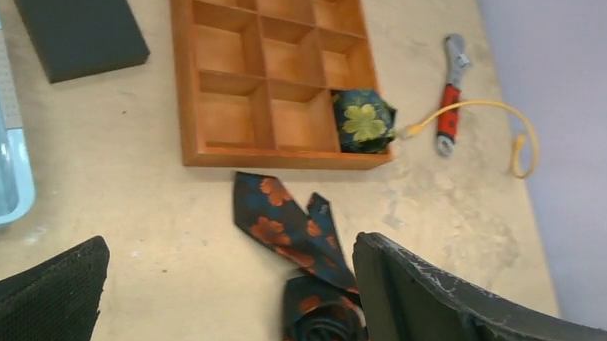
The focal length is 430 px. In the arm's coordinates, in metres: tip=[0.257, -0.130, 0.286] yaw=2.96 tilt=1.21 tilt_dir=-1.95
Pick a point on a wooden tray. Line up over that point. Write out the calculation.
Wooden tray: at (273, 80)
Spot straight below the gripper: (99, 288)
Gap right in the image ≈ 0.151 m
Gap up in the image ≈ 0.228 m
Image right, in the arm's axes = (cos(yaw), sin(yaw)) = (cos(2.96), sin(2.96)) = (-0.984, 0.181)
Image up, in the arm's axes = (-sin(yaw), cos(yaw)) = (-0.181, -0.984)
Move = gap right × image right + gap up × image up = 0.151 × (-0.984, 0.181) + 0.228 × (-0.181, -0.984) = (-0.190, -0.197) m
Target = tip + move = (0.257, -0.130) + (-0.190, -0.197) = (0.067, -0.327) m
Length of the move = √((-0.190)² + (-0.197)²) = 0.274 m
Lined up before the move (within 0.02 m)? 0.274 ≥ 0.02, so no
